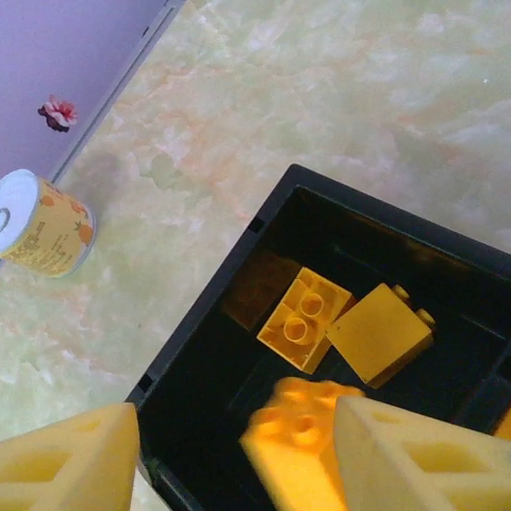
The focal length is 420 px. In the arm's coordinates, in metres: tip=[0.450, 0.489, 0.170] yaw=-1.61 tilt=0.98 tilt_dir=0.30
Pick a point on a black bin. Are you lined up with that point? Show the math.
Black bin: at (495, 303)
Going straight down, the gripper lands at: (366, 440)
Error right in the image ≈ 0.067 m
Error up in the image ≈ 0.045 m
Image right, in the arm's axes = (cos(yaw), sin(yaw)) = (cos(-1.61), sin(-1.61)) = (-0.039, -0.999)
Image up, in the arm's axes = (-sin(yaw), cos(yaw)) = (0.999, -0.039)
Move = error right · image right + error up · image up = 0.067 · (-0.039, -0.999) + 0.045 · (0.999, -0.039) = (0.042, -0.069) m
Goal = tip + move = (0.450, 0.489) + (0.042, -0.069) = (0.492, 0.420) m
Distance to move = √(0.042² + (-0.069)²) = 0.081 m
Lined up (within 0.02 m)? 0.081 ≥ 0.02, so no
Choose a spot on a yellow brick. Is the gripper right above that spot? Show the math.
Yellow brick: at (379, 334)
Going straight down, the gripper lands at: (366, 440)
Error right in the image ≈ 0.019 m
Error up in the image ≈ 0.044 m
Image right, in the arm's axes = (cos(yaw), sin(yaw)) = (cos(-1.61), sin(-1.61)) = (-0.039, -0.999)
Image up, in the arm's axes = (-sin(yaw), cos(yaw)) = (0.999, -0.039)
Move = error right · image right + error up · image up = 0.019 · (-0.039, -0.999) + 0.044 · (0.999, -0.039) = (0.043, -0.021) m
Goal = tip + move = (0.450, 0.489) + (0.043, -0.021) = (0.493, 0.468) m
Distance to move = √(0.043² + (-0.021)²) = 0.048 m
Lined up (within 0.02 m)? 0.048 ≥ 0.02, so no
